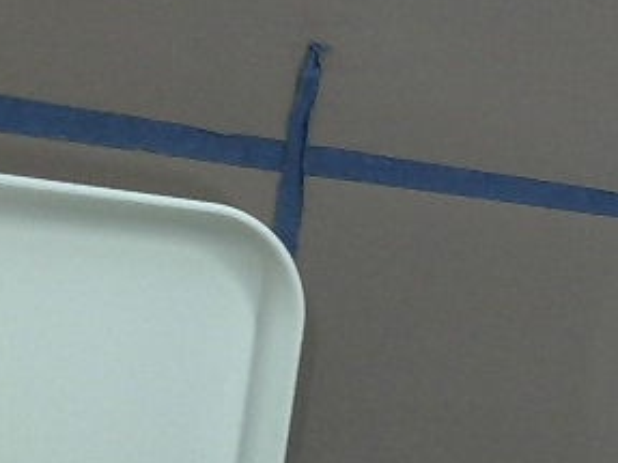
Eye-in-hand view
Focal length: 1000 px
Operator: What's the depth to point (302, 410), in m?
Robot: 0.330 m
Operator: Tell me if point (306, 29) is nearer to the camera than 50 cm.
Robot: yes
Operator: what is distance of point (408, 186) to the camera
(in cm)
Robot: 33.9 cm
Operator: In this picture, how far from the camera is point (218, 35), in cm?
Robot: 30.5 cm
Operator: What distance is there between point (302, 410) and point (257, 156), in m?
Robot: 0.084 m
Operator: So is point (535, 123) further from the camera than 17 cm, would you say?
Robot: yes
